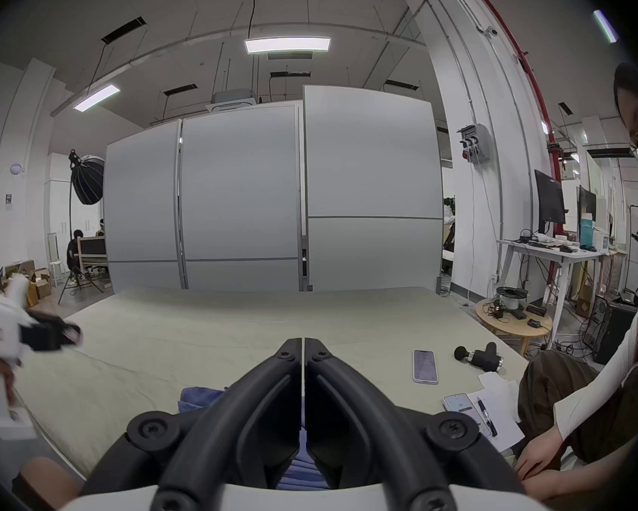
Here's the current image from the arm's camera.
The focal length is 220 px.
**distance from point (220, 147) to point (158, 146)? Report lengths in meters.**
0.61 meters

**Which has more distance from the camera: point (218, 78) or point (267, 173)?**
Point (218, 78)

**the depth at point (189, 324)? Report lengths in meters.**
0.77 meters

**I'd like to know which is nearer the camera: point (196, 238) or point (152, 116).**
Point (196, 238)

**What is the depth value of point (158, 146)? Report lengths in meters.**
1.34 meters

**Find the distance between point (220, 147) and the camera. Report lengths in meters.**
1.43 meters

